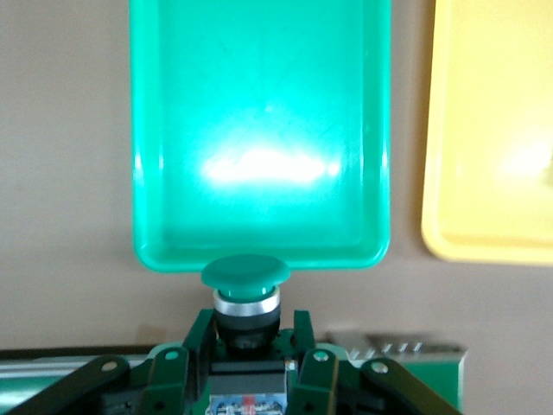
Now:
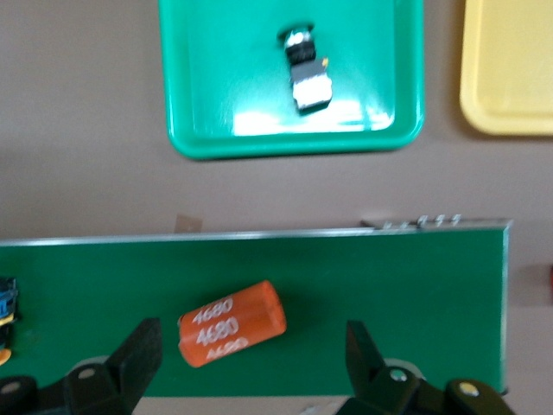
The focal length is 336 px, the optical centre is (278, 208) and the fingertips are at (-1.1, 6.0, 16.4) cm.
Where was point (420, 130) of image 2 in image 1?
[385, 254]
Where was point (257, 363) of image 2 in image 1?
out of view
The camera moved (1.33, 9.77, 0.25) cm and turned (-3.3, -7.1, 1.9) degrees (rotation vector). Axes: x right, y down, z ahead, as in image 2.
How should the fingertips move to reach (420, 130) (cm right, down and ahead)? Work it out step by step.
In image 1: (385, 254)
Lens distortion: small
Corrected for the turn = (385, 254) rotated by (3.3, 7.1, -1.9) degrees = (433, 232)
Disparity in y = 232 - 130 = 102 px
Pixels from centre = 232 - 208 = 24 px
Depth = (focal length · move down - pixels from centre · move ahead) / disparity = (336 · 9.77 - 24 · 0.25) / 102 = (3282.72 - 6) / 102 = 3276.72 / 102 = 32.1 cm
Right of the camera ≈ 13.6 cm
Down from the camera ≈ -7.6 cm
Offset = (right, down, depth) - fingertips = (13.6, -7.6, 32.1) - (-1.1, 6.0, 16.4) = (14.7, -13.6, 15.7) cm
Between the fingers? no
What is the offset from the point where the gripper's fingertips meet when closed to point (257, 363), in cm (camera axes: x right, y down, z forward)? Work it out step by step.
In image 1: out of view, so can't triangulate
Depth ≈ 30.2 cm
Right of the camera = (x - centre x) · depth / focal length = (257 - 278) · 30.2 / 336 = -1.9 cm
Down from the camera = (y - centre y) · depth / focal length = (363 - 208) · 30.2 / 336 = 13.9 cm
Offset = (right, down, depth) - fingertips = (-1.9, 13.9, 30.2) - (-1.1, 6.0, 16.4) = (-0.8, 7.9, 13.8) cm
Between the fingers? no
